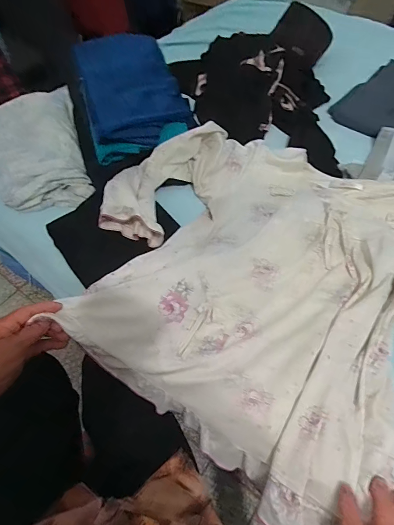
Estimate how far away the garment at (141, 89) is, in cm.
65.9
